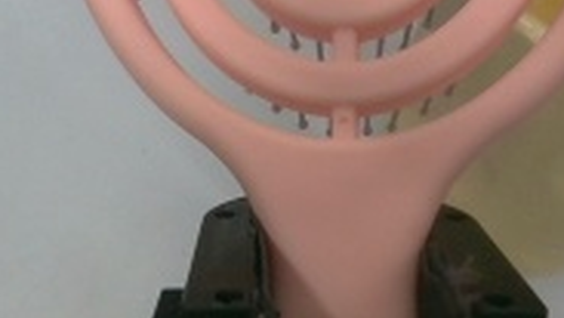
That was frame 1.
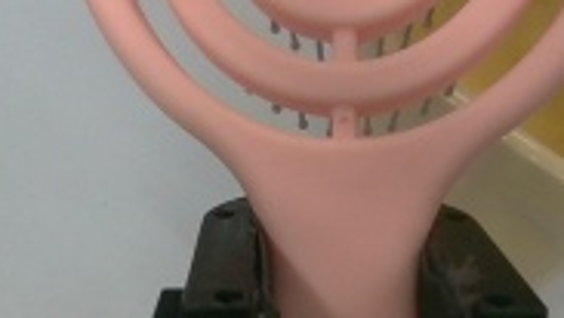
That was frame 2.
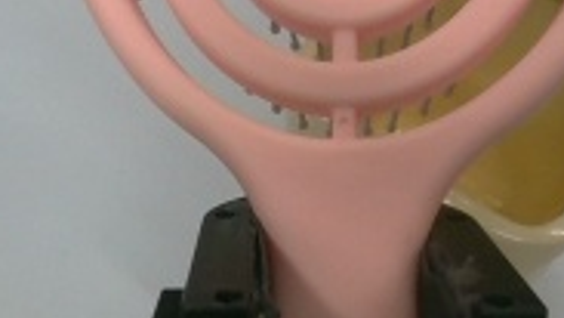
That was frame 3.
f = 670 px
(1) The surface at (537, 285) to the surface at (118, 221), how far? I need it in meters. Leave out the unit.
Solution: 0.168
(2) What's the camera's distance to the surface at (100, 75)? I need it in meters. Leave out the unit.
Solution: 0.302
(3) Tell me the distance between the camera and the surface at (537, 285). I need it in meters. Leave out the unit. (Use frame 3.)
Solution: 0.260
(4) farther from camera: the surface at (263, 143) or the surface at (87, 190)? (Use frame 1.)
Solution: surface at (87, 190)
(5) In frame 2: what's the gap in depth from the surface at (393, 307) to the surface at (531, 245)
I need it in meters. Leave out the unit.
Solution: 0.100
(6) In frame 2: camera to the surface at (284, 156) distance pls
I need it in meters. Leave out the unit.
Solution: 0.076
